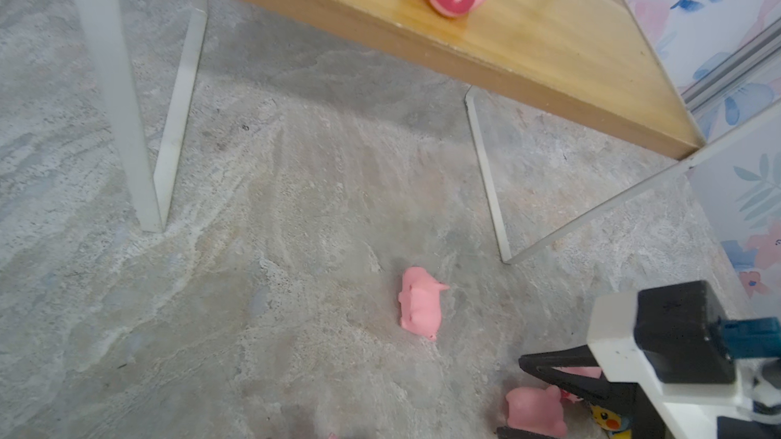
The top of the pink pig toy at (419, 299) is 29 mm above the floor.
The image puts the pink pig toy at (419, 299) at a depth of 242 mm.
